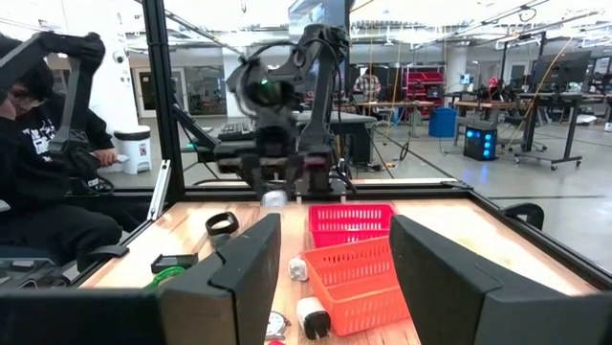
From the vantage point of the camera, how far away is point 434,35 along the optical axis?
168.10 inches

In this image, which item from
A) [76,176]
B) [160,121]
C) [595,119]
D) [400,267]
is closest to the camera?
[400,267]

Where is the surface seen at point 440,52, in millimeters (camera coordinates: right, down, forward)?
(1882, -1716, 4362)

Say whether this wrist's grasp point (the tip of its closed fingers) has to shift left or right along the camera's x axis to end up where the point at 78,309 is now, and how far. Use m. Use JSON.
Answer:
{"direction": "left", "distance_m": 0.037}

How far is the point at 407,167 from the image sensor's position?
3.51 meters

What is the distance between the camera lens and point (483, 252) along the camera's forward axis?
52.3 centimetres

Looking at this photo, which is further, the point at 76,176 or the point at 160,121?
the point at 76,176

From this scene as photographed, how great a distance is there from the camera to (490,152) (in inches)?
153.88

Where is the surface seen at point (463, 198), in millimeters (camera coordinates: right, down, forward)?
(387, 61, 766)

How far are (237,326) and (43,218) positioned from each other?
0.90 meters

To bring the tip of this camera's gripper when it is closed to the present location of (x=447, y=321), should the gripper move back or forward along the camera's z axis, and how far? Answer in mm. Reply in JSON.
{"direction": "back", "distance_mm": 39}

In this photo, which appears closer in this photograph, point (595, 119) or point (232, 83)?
point (232, 83)

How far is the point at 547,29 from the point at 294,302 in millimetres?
5373

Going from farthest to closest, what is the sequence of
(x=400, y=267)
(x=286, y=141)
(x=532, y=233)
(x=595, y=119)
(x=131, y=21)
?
(x=595, y=119) → (x=131, y=21) → (x=532, y=233) → (x=286, y=141) → (x=400, y=267)

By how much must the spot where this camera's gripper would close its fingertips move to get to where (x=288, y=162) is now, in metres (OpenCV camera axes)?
(-0.039, -0.037, 0.373)

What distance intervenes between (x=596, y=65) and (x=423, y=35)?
2.10 meters

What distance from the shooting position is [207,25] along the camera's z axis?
12.412 feet

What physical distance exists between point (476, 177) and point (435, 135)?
4.897ft

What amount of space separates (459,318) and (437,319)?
0.033 ft

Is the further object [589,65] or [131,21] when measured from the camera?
[589,65]

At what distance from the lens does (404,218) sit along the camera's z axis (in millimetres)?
99

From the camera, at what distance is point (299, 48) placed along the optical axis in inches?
23.60

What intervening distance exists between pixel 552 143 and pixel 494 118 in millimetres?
1114

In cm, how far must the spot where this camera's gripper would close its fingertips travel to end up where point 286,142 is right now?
38.6

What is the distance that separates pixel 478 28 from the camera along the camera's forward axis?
4.27 m

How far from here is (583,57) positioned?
3476mm

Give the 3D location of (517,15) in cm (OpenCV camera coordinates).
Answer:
(287.7, -215.6, 420.3)
